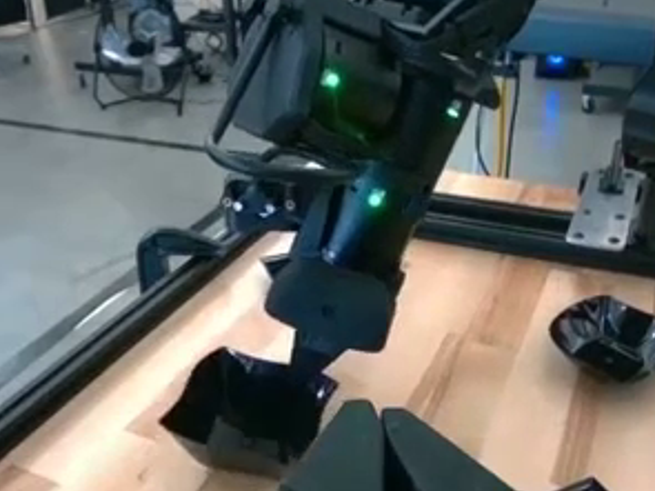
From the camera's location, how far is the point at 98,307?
228.9 centimetres

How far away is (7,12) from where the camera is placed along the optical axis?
16.905ft

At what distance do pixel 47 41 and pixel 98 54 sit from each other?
1.298 m

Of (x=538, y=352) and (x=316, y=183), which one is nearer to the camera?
(x=316, y=183)

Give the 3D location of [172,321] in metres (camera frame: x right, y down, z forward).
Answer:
(-0.125, 0.062, 0.577)

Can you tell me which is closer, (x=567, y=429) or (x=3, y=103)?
(x=567, y=429)

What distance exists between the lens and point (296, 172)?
1.246 feet

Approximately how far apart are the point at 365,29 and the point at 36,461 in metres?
0.319

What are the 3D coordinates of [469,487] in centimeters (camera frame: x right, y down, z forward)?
(1.5, 2.6, 7.6)

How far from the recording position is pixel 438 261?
0.658 metres

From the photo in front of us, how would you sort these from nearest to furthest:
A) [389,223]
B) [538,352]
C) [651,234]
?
[389,223], [538,352], [651,234]

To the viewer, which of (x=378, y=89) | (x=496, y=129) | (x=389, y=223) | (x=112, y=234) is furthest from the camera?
(x=112, y=234)

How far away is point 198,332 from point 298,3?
0.299 m

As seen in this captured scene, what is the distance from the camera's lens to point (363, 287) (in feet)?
1.163

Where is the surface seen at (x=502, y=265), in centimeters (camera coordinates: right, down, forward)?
(15.7, 1.9, 64.6)

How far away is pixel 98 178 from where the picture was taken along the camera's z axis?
10.712 feet

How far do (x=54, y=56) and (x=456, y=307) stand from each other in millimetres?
5155

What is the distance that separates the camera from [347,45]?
34.0 centimetres

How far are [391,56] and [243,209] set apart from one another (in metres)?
0.118

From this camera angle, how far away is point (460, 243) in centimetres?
68.5

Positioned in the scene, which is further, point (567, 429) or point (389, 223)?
point (567, 429)

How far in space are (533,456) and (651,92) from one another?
30.7cm

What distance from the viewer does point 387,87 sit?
1.154 ft
